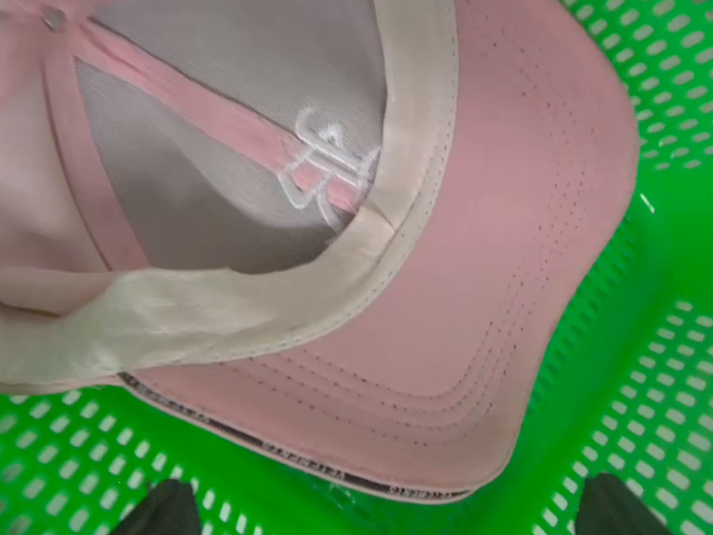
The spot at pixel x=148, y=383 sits 14.8 cm from the camera.
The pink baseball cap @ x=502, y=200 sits 20.3 cm from the camera.
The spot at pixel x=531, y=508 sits 22.2 cm from the camera.
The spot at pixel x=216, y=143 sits 18.7 cm from the camera.
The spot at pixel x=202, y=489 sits 19.4 cm from the camera.
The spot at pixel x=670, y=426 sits 19.4 cm from the camera.
